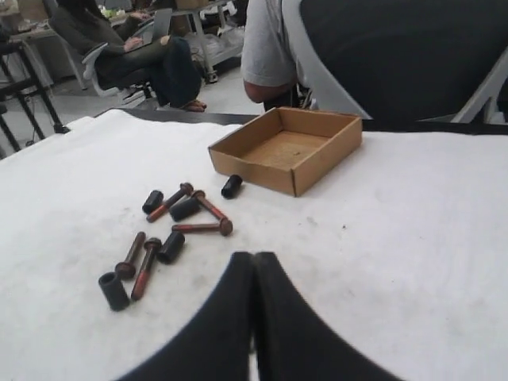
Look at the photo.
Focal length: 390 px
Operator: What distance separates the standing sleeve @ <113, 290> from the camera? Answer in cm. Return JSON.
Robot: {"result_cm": 34.9}
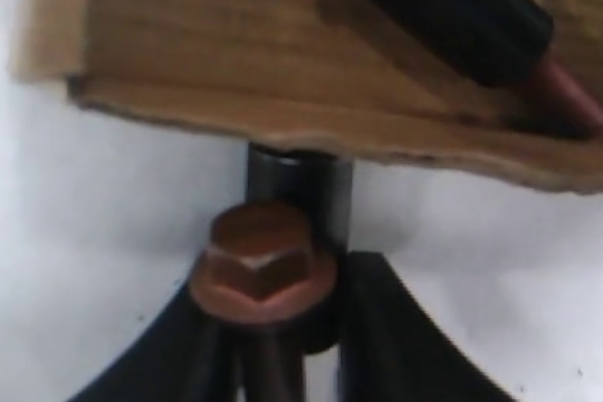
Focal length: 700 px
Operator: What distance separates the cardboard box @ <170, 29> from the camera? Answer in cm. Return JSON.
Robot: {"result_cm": 11.1}
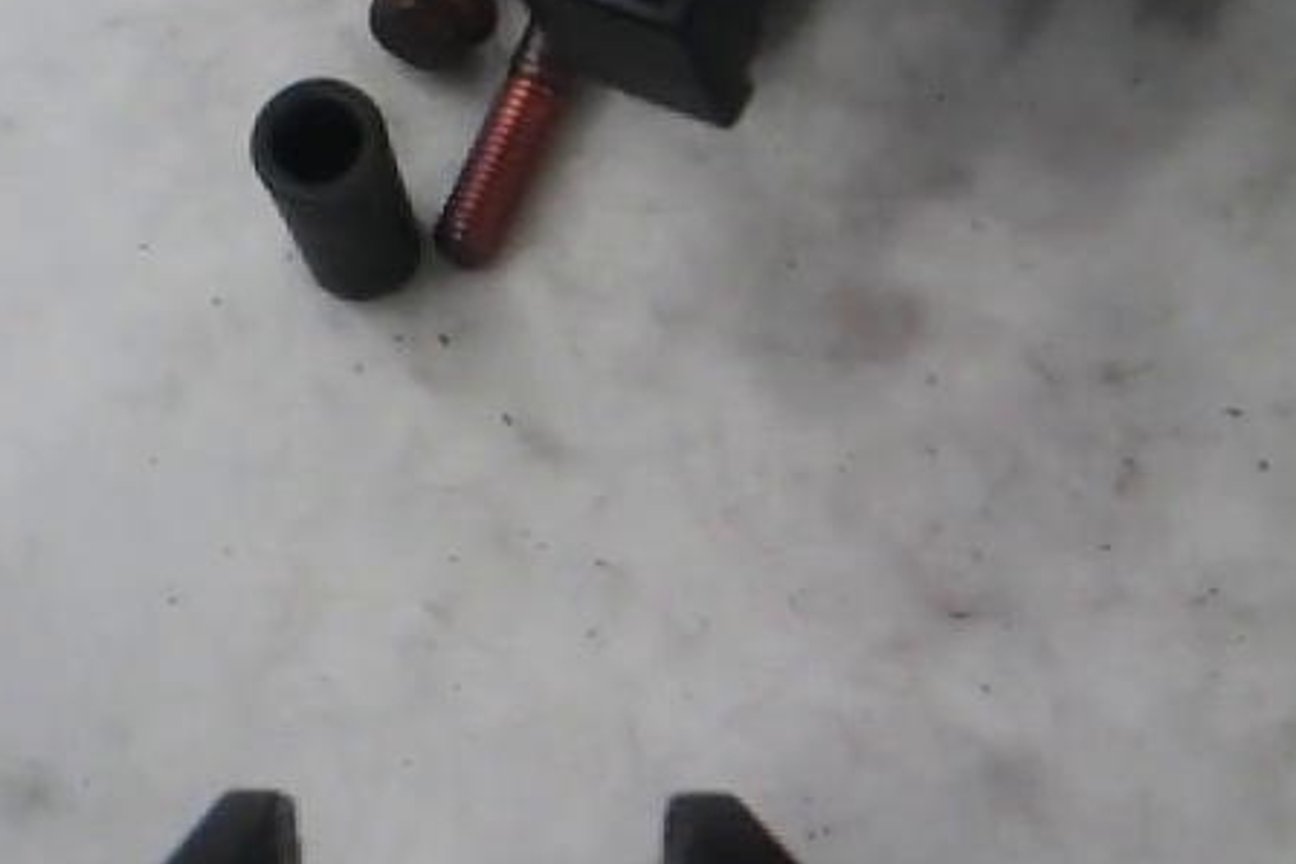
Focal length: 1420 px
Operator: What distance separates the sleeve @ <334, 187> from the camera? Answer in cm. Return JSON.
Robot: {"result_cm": 18.2}
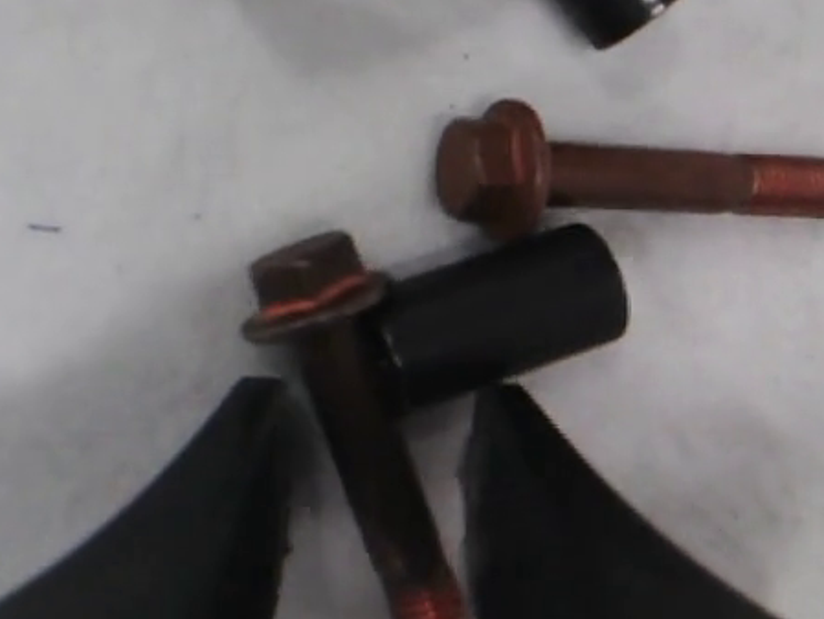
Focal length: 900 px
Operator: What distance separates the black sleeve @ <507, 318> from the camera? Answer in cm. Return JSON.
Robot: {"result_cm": 11.9}
